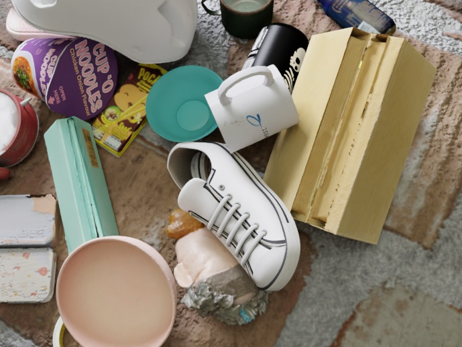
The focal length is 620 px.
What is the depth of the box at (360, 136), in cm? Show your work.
Opposite edges: (384, 34), (316, 228)
Real span across the view ≈ 26.3 cm
Span in pixels = √((384 − 316)² + (228 − 34)²) = 206 px
Depth = focal length × real span / span in pixels = 620 × 26.3 / 206 = 79.2 cm
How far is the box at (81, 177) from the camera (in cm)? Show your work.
Opposite edges: (62, 118), (93, 239)
Real span across the view ≈ 17.1 cm
Span in pixels = √((93 − 62)² + (239 − 118)²) = 125 px
Depth = focal length × real span / span in pixels = 620 × 17.1 / 125 = 84.8 cm
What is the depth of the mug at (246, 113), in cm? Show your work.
Opposite edges: (215, 120), (288, 87)
Real span across the view ≈ 10.2 cm
Span in pixels = √((288 − 215)² + (120 − 87)²) = 80 px
Depth = focal length × real span / span in pixels = 620 × 10.2 / 80 = 79.0 cm
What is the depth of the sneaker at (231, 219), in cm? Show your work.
Opposite edges: (174, 146), (295, 271)
Real span across the view ≈ 21.7 cm
Span in pixels = √((295 − 174)² + (271 − 146)²) = 174 px
Depth = focal length × real span / span in pixels = 620 × 21.7 / 174 = 77.3 cm
